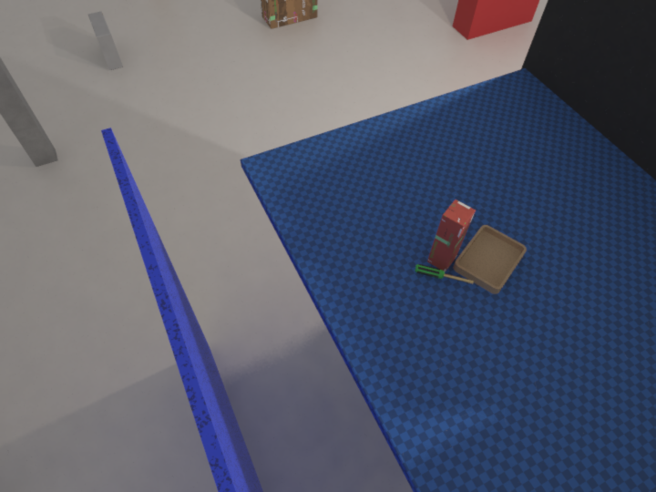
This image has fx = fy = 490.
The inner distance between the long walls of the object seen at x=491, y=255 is 9.5 cm.
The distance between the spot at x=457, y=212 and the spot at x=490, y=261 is 18.6 cm.
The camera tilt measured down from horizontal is 55°.
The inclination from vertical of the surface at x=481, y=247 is 90°.
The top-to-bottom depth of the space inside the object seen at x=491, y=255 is 1.5 cm.
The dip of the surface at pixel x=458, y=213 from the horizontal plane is 0°.
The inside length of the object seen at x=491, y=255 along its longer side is 12.6 cm.
